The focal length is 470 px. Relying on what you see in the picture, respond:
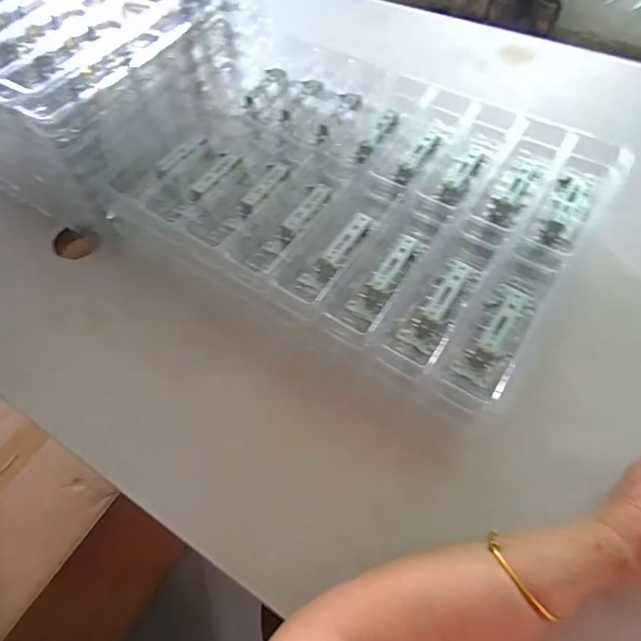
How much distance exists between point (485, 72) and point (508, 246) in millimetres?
496

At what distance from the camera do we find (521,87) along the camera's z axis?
77.1 cm

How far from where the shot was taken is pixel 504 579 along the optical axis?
0.323m

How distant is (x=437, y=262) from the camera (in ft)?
1.500

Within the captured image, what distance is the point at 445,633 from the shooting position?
0.309 meters

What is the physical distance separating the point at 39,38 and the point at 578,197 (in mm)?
572

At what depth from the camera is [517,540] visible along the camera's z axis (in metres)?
0.359

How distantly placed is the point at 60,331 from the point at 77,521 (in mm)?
336

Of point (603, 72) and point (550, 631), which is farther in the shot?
point (603, 72)

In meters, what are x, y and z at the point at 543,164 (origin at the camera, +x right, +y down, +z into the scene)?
(0.227, -0.162, 0.513)

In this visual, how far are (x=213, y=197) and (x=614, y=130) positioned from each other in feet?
1.929

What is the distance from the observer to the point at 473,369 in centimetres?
39.8

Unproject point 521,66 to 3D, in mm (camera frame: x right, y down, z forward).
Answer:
(309, -396, 775)

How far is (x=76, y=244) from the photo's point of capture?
58.0 cm

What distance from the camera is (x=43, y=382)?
45.9 cm

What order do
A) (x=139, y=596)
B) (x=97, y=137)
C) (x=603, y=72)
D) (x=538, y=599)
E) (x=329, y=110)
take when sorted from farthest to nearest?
(x=139, y=596) > (x=603, y=72) > (x=329, y=110) > (x=97, y=137) > (x=538, y=599)

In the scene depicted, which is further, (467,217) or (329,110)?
(329,110)

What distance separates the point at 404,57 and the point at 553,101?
24.2 centimetres

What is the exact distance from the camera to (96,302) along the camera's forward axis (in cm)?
50.6

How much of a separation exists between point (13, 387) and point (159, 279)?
187 mm

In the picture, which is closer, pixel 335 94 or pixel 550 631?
pixel 550 631

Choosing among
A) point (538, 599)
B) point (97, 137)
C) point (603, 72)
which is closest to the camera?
point (538, 599)

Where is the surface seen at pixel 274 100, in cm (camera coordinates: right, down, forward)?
(-6.0, -26.6, 57.1)
